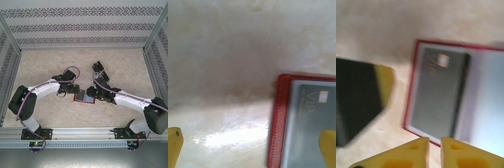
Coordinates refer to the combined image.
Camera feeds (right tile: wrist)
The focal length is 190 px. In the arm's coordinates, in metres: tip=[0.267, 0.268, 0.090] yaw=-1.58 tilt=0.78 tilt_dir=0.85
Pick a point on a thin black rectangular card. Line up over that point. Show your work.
Thin black rectangular card: pixel (436, 88)
Going straight down, the gripper lands at: (493, 118)
Error right in the image ~ -0.055 m
Error up in the image ~ 0.025 m
Image right, in the arm's axes = (cos(yaw), sin(yaw)) = (cos(-1.58), sin(-1.58)) = (-0.009, -1.000)
Image up, in the arm's axes = (-sin(yaw), cos(yaw)) = (1.000, -0.009)
Move = error right * image right + error up * image up = -0.055 * (-0.009, -1.000) + 0.025 * (1.000, -0.009) = (0.025, 0.055) m
Goal = tip + move = (0.267, 0.268) + (0.025, 0.055) = (0.292, 0.323) m
Distance to move = sqrt(0.025**2 + 0.055**2) = 0.060 m
Already lined up (within 0.02 m)? 0.060 >= 0.02, so no
